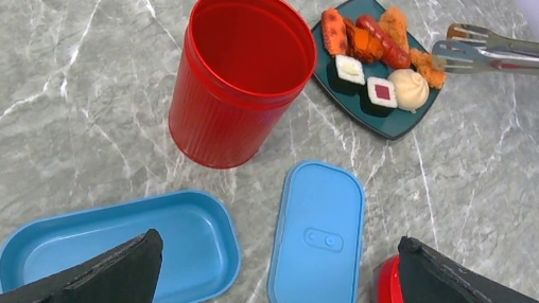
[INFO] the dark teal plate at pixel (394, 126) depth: 53.6 cm
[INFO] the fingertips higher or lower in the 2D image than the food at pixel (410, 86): Lower
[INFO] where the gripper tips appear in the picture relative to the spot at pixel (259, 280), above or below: Above
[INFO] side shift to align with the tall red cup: Left 4.1 cm
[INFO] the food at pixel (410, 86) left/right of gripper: Right
